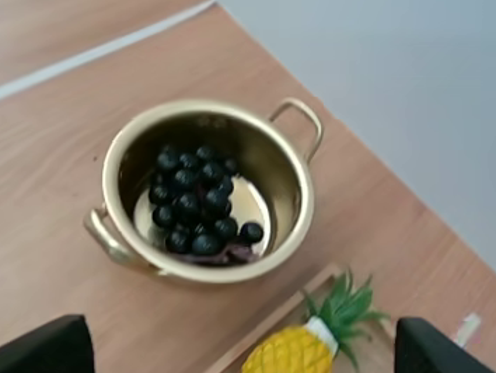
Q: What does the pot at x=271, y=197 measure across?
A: 16.3 cm
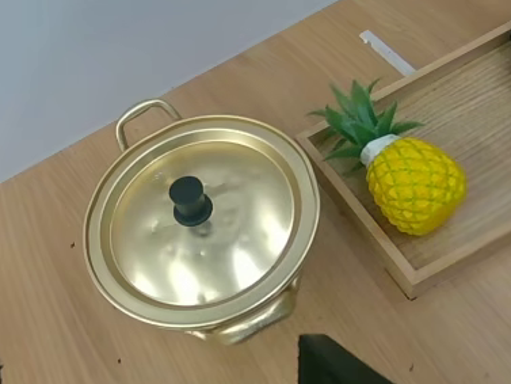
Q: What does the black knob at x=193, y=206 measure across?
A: 2.2 cm
